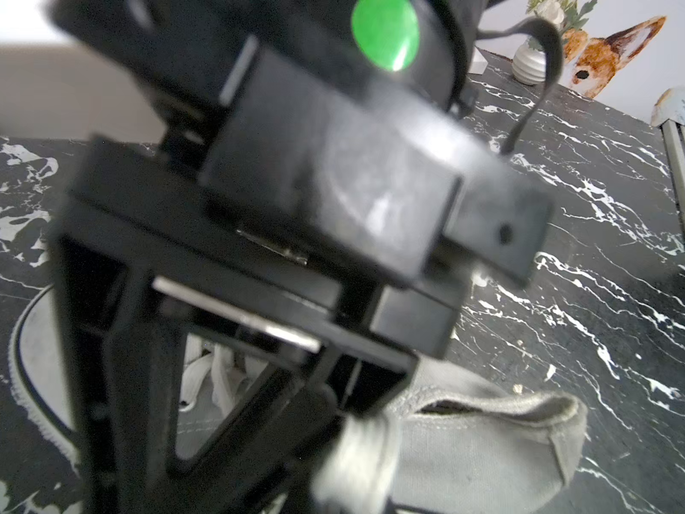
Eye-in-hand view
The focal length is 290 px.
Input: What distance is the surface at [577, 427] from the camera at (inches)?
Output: 4.6 inches from the camera.
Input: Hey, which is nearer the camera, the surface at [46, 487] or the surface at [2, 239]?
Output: the surface at [46, 487]
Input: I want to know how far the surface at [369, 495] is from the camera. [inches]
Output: I'd estimate 2.4 inches.
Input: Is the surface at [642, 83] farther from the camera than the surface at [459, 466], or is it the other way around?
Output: The surface at [642, 83] is further away.
